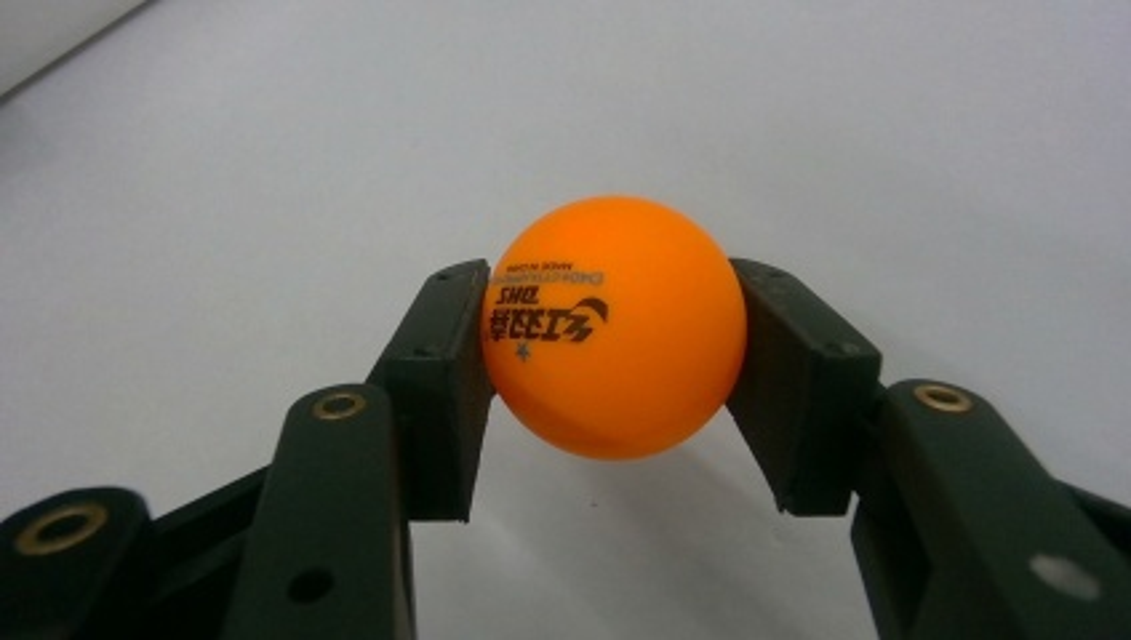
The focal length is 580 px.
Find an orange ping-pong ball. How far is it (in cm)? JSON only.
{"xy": [614, 313], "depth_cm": 7.6}
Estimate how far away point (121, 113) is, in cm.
24.2
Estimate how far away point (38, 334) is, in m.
0.19
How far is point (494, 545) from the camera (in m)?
0.13
